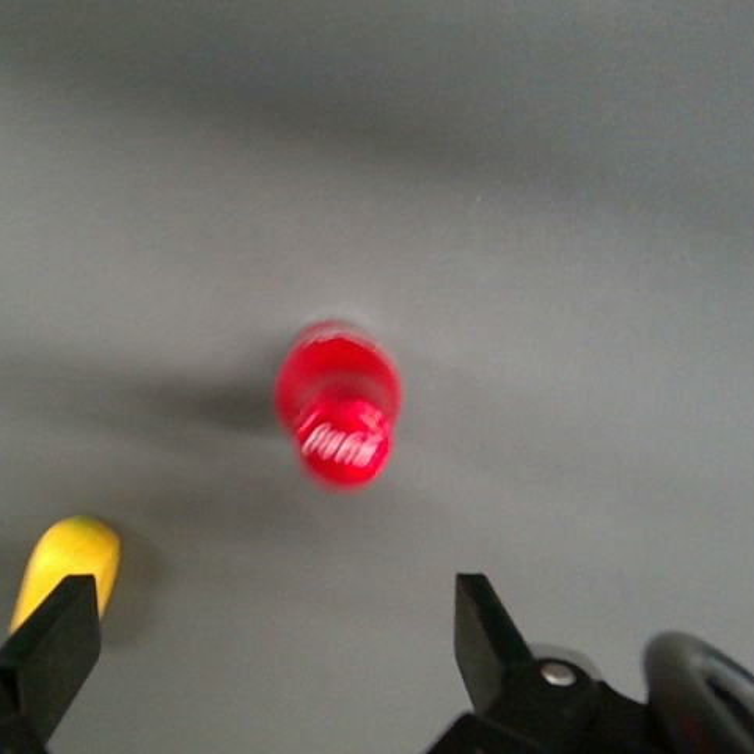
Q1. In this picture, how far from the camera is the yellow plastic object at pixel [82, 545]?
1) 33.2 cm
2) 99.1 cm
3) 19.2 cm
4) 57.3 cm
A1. 1

